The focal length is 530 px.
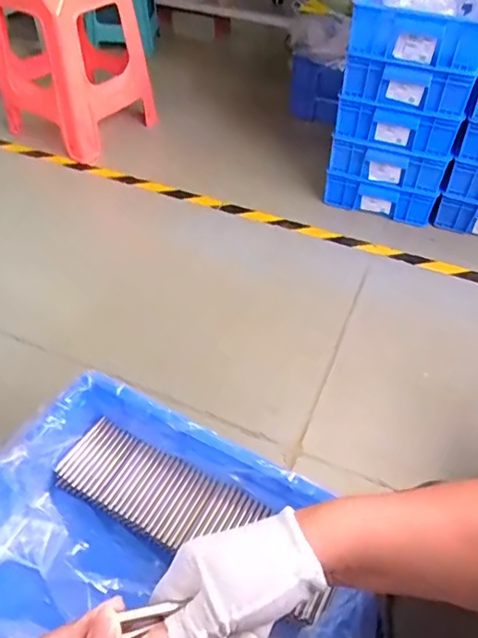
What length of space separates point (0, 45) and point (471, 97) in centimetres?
121.9

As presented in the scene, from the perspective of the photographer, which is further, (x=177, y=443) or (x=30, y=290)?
(x=30, y=290)

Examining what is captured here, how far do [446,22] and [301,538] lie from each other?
1019mm

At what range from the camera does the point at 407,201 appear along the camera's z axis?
1331mm

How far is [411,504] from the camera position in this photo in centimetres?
34.4

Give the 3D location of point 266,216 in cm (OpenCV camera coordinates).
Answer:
(7.2, -26.6, 136.8)

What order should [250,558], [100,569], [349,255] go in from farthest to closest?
[349,255] → [100,569] → [250,558]

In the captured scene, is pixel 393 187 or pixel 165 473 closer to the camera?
pixel 165 473

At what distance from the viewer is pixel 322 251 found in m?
1.30

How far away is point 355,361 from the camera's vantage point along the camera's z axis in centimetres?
118.9

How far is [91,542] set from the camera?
0.66 meters

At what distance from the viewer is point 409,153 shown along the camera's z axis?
1.23 meters

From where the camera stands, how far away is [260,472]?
610 millimetres

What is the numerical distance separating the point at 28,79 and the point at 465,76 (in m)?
1.11

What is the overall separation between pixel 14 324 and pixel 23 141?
744mm

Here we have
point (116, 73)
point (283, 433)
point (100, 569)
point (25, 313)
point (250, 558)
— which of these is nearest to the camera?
point (250, 558)

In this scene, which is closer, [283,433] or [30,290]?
[283,433]

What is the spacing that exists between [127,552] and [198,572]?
1.192 ft

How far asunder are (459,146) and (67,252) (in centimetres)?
93.0

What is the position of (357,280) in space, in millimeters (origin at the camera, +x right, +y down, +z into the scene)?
(285, -92, 1263)

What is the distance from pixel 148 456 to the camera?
2.285ft

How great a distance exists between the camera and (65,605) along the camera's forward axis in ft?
1.97

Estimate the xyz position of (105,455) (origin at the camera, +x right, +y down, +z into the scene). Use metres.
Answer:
(-0.173, 0.178, 0.699)
